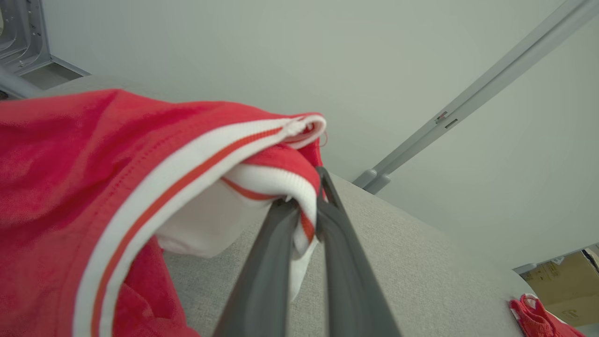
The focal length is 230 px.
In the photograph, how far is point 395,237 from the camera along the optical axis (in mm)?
348

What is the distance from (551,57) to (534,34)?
8.8 cm

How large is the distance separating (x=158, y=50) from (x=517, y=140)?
914 mm

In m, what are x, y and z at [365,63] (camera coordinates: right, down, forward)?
(0.143, -0.212, 0.488)

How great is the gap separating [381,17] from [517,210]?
830mm

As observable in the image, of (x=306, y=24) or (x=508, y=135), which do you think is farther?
(x=508, y=135)

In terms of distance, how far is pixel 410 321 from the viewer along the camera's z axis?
10.20 inches

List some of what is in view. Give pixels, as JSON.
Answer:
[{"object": "garment", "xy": [93, 164]}]

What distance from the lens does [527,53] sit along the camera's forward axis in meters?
0.431

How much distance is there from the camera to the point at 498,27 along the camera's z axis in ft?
1.374

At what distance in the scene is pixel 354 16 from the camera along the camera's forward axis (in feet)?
1.405

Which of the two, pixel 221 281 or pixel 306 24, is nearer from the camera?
pixel 221 281

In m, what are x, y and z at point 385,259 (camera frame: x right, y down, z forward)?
(0.116, 0.130, 0.303)

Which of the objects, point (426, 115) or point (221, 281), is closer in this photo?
point (221, 281)

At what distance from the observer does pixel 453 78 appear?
49.3 centimetres

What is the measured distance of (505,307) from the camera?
15.64 inches

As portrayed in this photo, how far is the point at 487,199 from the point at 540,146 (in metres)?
0.229

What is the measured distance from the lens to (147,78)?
54.4 centimetres
